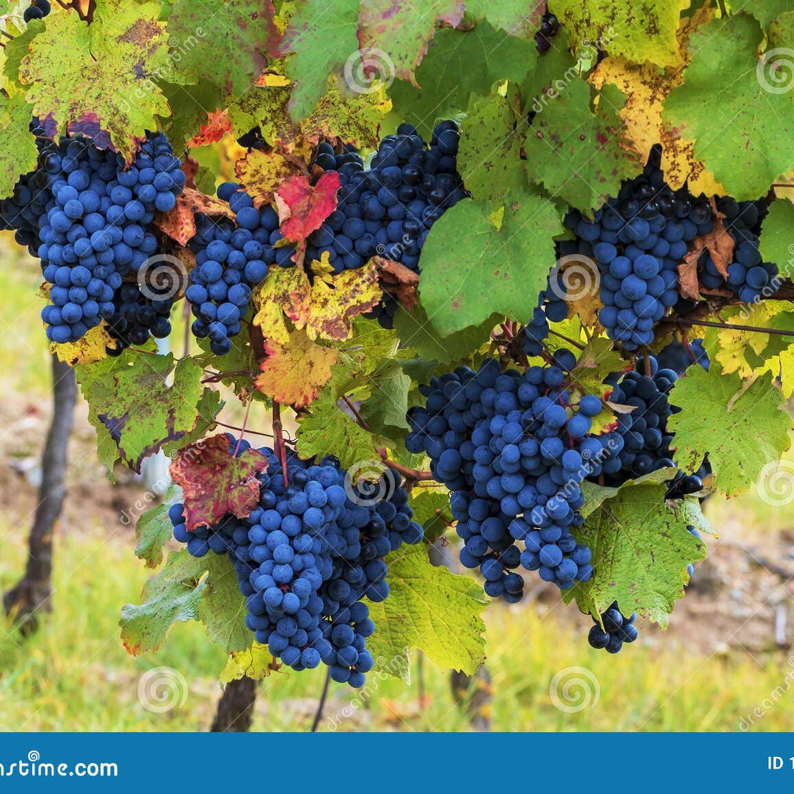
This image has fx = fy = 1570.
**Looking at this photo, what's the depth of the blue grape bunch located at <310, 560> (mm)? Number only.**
1116

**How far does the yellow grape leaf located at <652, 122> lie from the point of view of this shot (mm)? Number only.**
1056

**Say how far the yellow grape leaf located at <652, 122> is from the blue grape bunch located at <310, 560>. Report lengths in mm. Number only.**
386

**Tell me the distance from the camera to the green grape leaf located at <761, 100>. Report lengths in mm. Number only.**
1033

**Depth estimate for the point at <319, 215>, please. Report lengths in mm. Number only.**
1082

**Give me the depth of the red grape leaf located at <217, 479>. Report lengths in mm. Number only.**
1126

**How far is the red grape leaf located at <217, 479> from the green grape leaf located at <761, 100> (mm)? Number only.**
460

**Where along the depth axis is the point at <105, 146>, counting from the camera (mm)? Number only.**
1077

